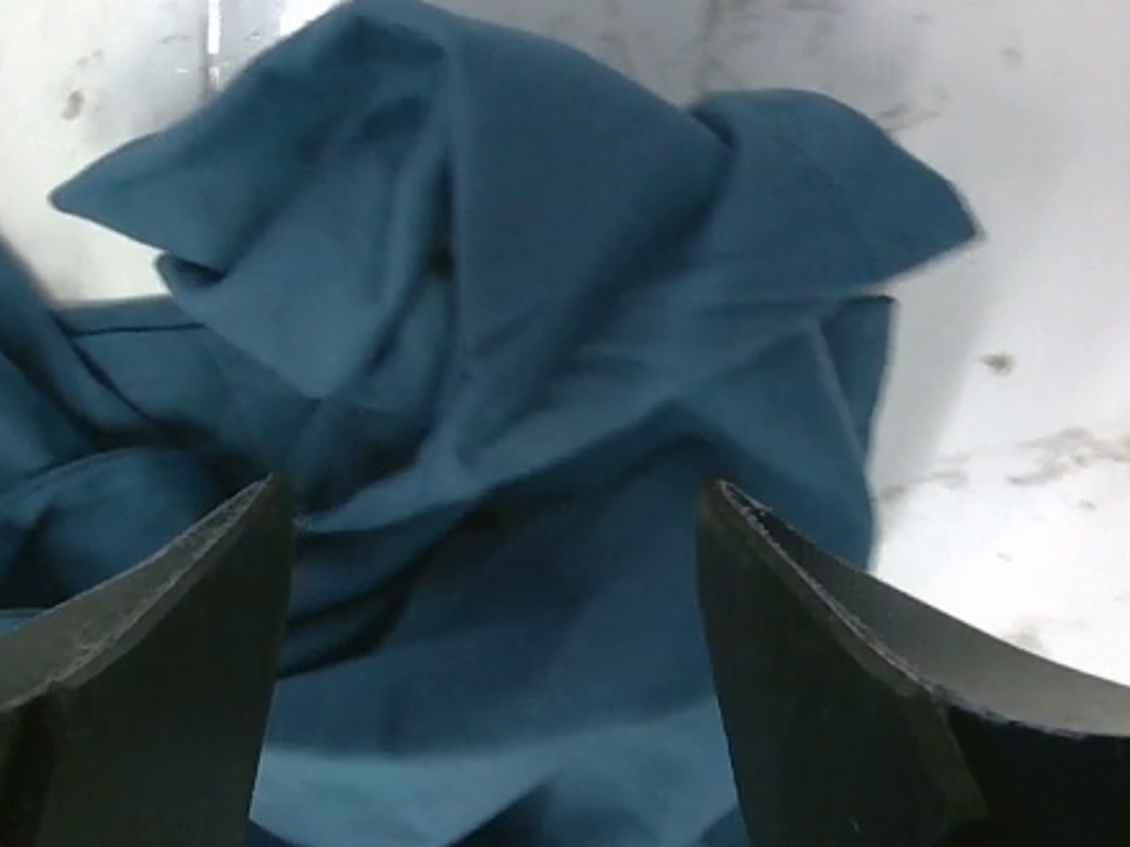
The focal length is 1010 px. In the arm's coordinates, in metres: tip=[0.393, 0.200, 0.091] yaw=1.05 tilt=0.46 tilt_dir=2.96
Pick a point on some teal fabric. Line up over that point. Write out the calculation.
Teal fabric: pixel (503, 299)
Spot straight below the gripper: (509, 445)
Error right in the picture ≈ 0.000 m
Error up in the picture ≈ 0.026 m
Picture right, in the arm's axes = (cos(yaw), sin(yaw)) = (cos(1.05), sin(1.05)) = (0.498, 0.867)
Picture up, in the arm's axes = (-sin(yaw), cos(yaw)) = (-0.867, 0.498)
Move = error right × picture right + error up × picture up = 0.000 × (0.498, 0.867) + 0.026 × (-0.867, 0.498) = (-0.023, 0.013) m
Goal = tip + move = (0.393, 0.200) + (-0.023, 0.013) = (0.370, 0.213) m
Length of the move = √((-0.023)² + 0.013²) = 0.026 m
Lined up before the move (within 0.02 m)? 0.026 ≥ 0.02, so no
